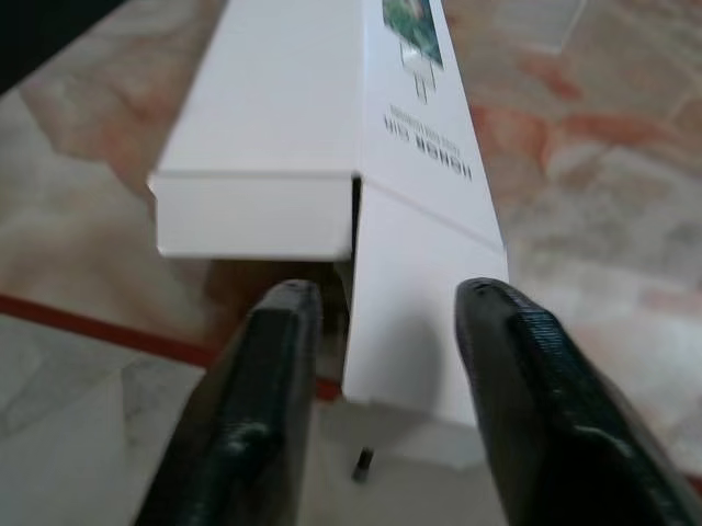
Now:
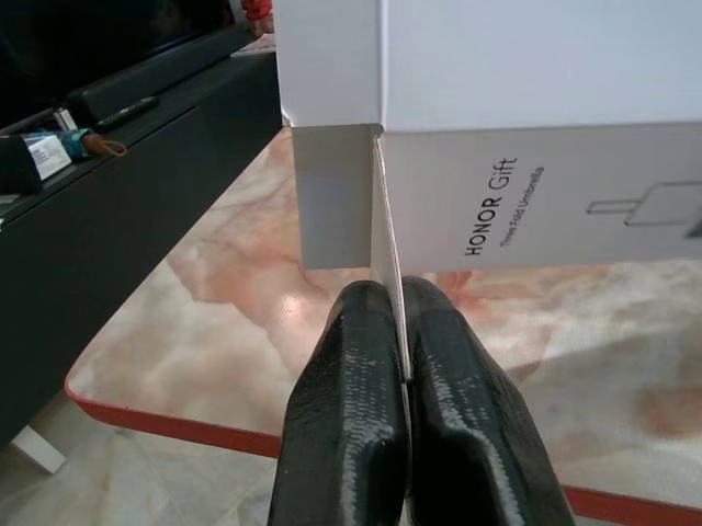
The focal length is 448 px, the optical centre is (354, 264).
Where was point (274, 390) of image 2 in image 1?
[151, 278]
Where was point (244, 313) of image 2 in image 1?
[121, 179]
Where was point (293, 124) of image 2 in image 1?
moved
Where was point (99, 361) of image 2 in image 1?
out of view
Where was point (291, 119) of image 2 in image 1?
moved
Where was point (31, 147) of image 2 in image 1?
out of view
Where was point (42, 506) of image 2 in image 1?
out of view
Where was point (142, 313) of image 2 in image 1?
out of view
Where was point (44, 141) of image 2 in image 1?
out of view
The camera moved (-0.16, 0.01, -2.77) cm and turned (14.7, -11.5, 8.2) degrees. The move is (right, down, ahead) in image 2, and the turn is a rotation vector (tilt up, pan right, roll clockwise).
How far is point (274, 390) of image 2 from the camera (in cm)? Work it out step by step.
Same point in image 1: (151, 278)
Lens distortion: small
Without the rotation = (151, 278) rotated by (-14.7, 11.5, -8.2) degrees = (257, 414)
Disparity in y = 414 - 390 = 24 px
Pixels from centre = 414 - 264 = 150 px
Depth = (focal length * move down - pixels from centre * move ahead) / disparity = (448 * 0.01 - 150 * (-2.77)) / 24 = (4.48 - (-415.5)) / 24 = 419.98 / 24 = 17.5 cm
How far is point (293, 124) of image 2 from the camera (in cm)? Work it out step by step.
Same point in image 1: it moved, so can't triangulate
Estimated depth: about 10.4 cm
